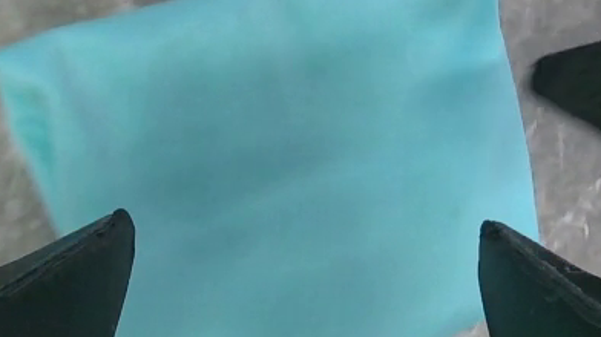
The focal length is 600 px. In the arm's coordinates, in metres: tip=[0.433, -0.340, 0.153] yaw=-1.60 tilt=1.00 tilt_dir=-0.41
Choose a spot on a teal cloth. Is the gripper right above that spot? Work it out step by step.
Teal cloth: pixel (304, 134)
Going straight down, the gripper lands at: (178, 205)
Offset right in the image ≈ 0.056 m
Offset up in the image ≈ 0.032 m
Image right, in the arm's axes = (cos(yaw), sin(yaw)) = (cos(-1.60), sin(-1.60)) = (-0.029, -1.000)
Image up, in the arm's axes = (-sin(yaw), cos(yaw)) = (1.000, -0.029)
Move = offset right × image right + offset up × image up = 0.056 × (-0.029, -1.000) + 0.032 × (1.000, -0.029) = (0.030, -0.057) m
Goal = tip + move = (0.433, -0.340) + (0.030, -0.057) = (0.463, -0.397) m
Distance to move = √(0.030² + (-0.057)²) = 0.064 m
Lined up (within 0.02 m)? 0.064 ≥ 0.02, so no
